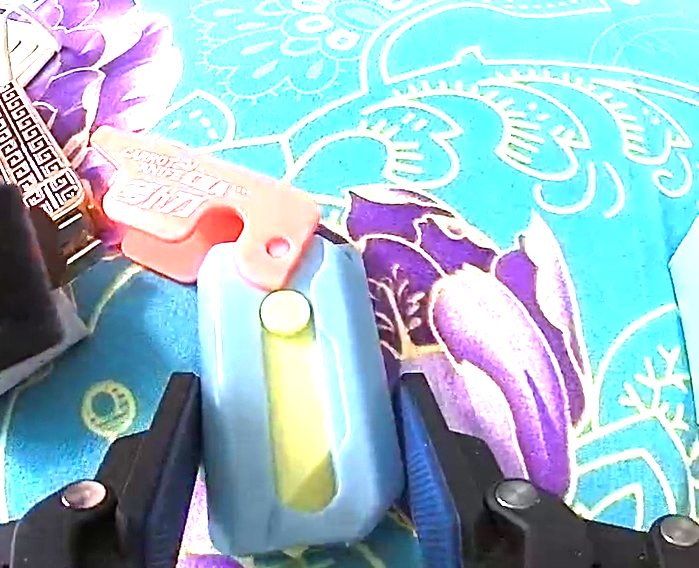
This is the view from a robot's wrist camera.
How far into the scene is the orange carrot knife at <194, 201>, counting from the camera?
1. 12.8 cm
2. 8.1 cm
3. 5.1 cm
1
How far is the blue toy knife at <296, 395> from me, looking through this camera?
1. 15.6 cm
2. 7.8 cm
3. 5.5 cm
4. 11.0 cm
4
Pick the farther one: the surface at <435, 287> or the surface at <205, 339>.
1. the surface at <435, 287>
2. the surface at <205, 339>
1
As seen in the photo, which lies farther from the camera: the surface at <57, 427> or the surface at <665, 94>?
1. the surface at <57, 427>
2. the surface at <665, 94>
2
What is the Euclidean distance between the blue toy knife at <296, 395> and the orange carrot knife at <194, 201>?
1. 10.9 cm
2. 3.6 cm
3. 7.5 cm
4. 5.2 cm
4
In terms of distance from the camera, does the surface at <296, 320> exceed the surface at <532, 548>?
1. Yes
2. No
1
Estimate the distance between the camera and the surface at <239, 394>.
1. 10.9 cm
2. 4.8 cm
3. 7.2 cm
1
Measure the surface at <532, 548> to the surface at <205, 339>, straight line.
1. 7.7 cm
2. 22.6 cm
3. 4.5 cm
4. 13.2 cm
1
